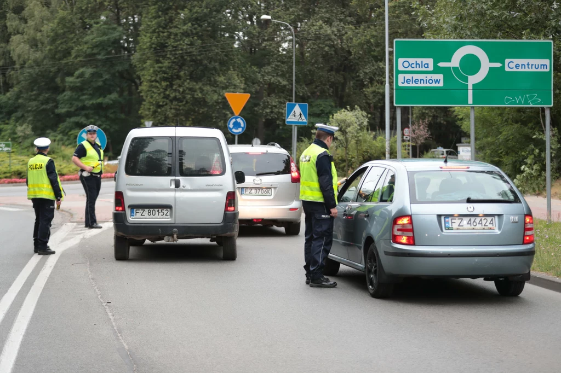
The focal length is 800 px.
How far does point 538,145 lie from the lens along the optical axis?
24.3 m

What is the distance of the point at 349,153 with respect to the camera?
109 feet

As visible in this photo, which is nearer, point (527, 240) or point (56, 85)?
point (527, 240)

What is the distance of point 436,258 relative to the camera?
7738mm

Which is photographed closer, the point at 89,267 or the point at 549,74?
the point at 89,267

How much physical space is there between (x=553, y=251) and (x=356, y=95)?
50.5 meters

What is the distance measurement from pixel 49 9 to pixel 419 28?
3786cm

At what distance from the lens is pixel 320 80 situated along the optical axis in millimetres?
59250

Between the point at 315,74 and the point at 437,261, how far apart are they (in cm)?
5196

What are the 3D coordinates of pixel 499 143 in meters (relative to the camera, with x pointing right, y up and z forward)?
(6.82, 1.34, 24.97)

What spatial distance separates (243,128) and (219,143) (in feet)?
36.7

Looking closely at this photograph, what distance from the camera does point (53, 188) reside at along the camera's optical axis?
473 inches

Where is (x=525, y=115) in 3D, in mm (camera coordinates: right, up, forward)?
(7365, 2152, 24125)

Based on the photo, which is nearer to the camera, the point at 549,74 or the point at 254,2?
the point at 549,74

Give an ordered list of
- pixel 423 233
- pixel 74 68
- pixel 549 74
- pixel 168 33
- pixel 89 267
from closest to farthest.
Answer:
pixel 423 233 < pixel 89 267 < pixel 549 74 < pixel 168 33 < pixel 74 68

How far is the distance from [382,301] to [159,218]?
3.95m

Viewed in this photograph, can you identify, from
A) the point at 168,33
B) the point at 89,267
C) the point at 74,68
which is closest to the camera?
the point at 89,267

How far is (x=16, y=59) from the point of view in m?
69.6

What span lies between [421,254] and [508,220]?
0.95 meters

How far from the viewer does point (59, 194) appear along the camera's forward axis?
1193 centimetres

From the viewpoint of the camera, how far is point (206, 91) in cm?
5375

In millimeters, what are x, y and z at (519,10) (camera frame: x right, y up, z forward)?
(6048, 4468, 20266)

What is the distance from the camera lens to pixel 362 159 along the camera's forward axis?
33281 mm
